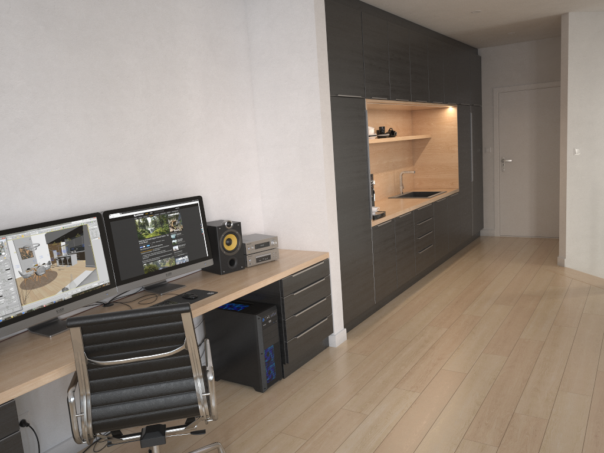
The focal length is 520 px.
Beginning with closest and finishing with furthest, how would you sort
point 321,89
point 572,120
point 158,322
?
point 158,322 → point 321,89 → point 572,120

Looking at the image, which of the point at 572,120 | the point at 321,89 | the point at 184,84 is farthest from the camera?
the point at 572,120

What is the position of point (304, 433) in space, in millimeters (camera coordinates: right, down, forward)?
(15, 1139, 2881)

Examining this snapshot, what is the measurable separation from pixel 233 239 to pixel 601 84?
14.8ft

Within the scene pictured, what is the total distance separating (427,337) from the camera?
410 cm

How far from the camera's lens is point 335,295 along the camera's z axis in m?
4.02

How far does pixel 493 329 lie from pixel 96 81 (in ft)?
11.1

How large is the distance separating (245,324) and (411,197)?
3790 mm

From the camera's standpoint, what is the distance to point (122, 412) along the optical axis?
7.11 ft

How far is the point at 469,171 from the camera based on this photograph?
7.06 metres

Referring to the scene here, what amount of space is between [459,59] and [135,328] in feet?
18.8

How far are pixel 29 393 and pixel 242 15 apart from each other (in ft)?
9.53

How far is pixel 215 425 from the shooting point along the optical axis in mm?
3023

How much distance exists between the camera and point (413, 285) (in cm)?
552

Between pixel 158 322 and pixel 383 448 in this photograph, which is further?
pixel 383 448

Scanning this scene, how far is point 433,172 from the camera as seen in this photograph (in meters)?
6.82

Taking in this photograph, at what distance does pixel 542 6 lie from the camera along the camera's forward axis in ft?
16.5

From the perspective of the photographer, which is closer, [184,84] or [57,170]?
[57,170]

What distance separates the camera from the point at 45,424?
2.70 m

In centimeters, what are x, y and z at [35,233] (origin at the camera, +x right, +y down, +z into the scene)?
(-127, 4, 249)

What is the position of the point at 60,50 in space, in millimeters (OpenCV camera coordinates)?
(-1253, -913, 2713)

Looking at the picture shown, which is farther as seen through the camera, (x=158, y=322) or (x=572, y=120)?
(x=572, y=120)

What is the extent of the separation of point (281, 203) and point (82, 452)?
2144 mm
